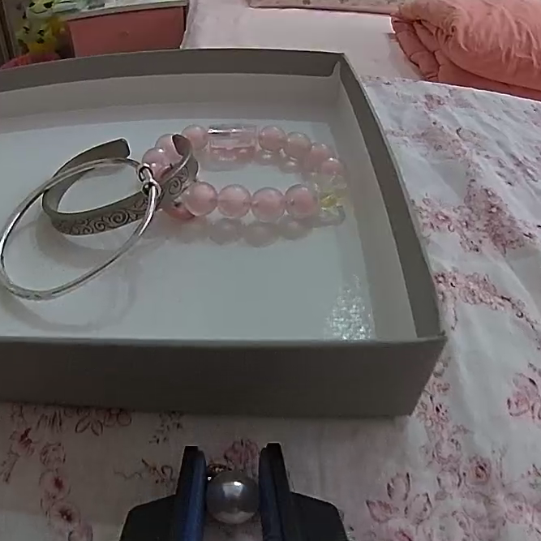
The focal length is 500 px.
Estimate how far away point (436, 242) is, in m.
0.185
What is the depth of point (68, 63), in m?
0.250
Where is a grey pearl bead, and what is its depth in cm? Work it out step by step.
Position in the image: (231, 492)
Opposite edges: (232, 470), (232, 525)
Size in the image = 525 - 470 = 55 px
True size ≈ 1.4 cm
Distance from the camera = focal length × true size / size in the image = 500 × 1.4 / 55 = 12.7 cm
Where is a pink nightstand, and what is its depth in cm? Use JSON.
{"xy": [132, 24], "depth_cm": 154.2}
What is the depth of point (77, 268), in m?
0.178
